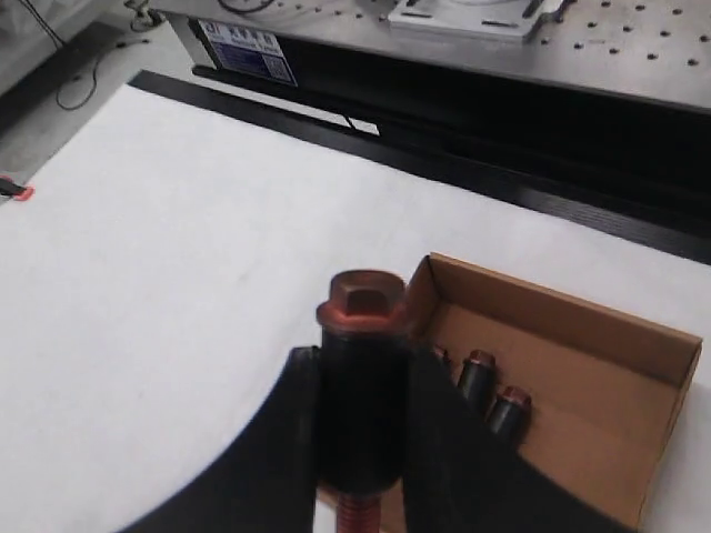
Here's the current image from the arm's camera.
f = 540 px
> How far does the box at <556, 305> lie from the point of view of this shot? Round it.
approx. 30 centimeters
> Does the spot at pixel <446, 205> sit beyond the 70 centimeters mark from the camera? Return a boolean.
false
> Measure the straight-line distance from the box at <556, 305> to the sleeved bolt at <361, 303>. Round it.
approx. 23 centimeters
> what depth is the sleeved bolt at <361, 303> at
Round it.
approx. 10 centimeters
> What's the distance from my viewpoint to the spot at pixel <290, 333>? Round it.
approx. 39 centimeters
